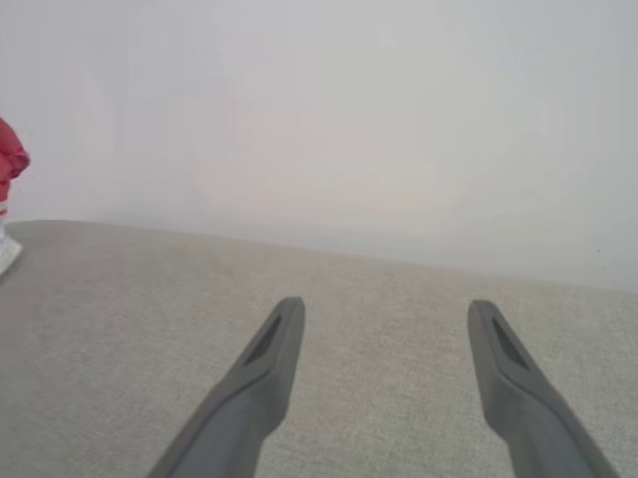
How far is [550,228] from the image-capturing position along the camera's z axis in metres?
0.448

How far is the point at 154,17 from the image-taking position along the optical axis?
51.6 centimetres

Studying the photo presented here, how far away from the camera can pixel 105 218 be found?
729 millimetres

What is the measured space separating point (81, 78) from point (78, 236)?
0.232 metres

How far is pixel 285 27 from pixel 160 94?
0.202 m

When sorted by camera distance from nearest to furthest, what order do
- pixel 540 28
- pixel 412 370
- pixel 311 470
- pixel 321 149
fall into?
pixel 311 470, pixel 412 370, pixel 540 28, pixel 321 149

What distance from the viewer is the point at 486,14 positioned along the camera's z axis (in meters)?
0.376

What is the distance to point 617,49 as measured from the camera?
346 millimetres

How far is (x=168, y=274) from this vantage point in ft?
1.326

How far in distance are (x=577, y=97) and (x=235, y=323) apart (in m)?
0.380

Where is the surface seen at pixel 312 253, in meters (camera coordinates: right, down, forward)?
(-0.005, 0.015, 0.419)

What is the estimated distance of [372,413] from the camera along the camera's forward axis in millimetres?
233

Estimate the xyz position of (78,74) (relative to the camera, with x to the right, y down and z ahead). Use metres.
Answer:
(-0.321, -0.222, 0.603)

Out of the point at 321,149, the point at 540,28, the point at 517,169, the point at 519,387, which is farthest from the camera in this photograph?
the point at 321,149

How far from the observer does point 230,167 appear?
0.582m

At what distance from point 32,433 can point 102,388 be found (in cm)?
4.1

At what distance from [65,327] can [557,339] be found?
0.367 meters

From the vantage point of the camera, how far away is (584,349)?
252mm

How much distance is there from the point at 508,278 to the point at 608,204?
0.176m

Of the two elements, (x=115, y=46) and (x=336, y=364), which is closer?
(x=336, y=364)

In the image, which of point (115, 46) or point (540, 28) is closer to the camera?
point (540, 28)

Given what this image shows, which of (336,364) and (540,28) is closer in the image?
(336,364)

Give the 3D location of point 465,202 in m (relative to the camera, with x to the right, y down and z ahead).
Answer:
(0.174, -0.043, 0.475)
